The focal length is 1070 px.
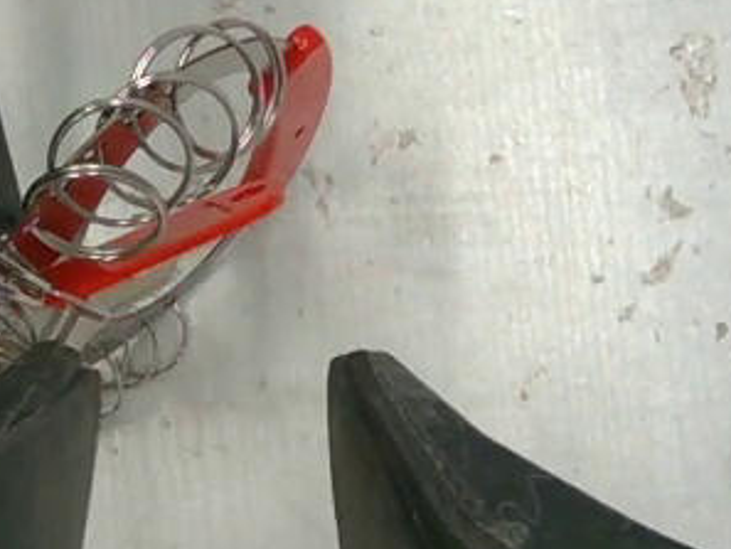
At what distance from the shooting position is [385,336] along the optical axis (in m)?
0.280

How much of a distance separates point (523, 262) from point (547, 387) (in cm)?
3.2

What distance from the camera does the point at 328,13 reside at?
289mm

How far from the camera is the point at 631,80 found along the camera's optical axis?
0.930 ft

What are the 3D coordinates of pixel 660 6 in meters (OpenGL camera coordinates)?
(0.075, 0.069, -0.285)

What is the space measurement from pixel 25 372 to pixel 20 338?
0.060m

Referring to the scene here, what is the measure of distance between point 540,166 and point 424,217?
0.032 m

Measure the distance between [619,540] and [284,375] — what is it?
0.651 ft

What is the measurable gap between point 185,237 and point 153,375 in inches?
4.65

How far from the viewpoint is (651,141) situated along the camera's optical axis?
0.924ft

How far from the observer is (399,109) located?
28.6 centimetres

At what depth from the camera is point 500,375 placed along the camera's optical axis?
278mm

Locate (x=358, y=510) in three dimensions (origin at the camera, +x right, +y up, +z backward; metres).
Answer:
(-0.001, -0.024, -0.111)

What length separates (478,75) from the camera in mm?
285

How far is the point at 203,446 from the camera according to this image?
280 millimetres

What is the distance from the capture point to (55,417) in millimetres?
113

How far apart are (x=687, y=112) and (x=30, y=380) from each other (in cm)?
20.8

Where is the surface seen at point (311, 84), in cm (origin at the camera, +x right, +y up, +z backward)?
(-1.0, 3.5, -19.5)
